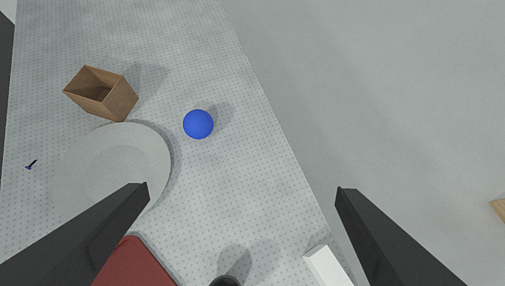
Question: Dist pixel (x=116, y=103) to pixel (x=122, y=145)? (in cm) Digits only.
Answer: 8.5

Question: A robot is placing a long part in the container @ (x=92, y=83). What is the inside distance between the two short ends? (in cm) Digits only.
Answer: 8.3

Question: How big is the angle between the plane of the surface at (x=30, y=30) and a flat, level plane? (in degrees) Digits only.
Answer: 0

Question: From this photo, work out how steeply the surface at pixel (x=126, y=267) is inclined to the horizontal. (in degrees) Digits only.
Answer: 0

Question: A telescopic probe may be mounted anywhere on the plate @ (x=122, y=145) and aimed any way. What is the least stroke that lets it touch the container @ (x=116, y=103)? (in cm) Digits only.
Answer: 0.7

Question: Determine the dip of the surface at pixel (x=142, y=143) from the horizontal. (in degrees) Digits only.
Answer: 20

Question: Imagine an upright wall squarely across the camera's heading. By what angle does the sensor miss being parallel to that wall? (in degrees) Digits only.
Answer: 65

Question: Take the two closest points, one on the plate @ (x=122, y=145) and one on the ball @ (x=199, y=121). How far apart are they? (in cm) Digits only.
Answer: 4.4

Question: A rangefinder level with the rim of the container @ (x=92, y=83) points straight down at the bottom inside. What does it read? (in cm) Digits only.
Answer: 7.3

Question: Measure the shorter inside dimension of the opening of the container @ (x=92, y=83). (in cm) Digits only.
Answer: 6.7

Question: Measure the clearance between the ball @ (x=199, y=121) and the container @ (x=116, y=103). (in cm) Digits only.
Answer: 13.6

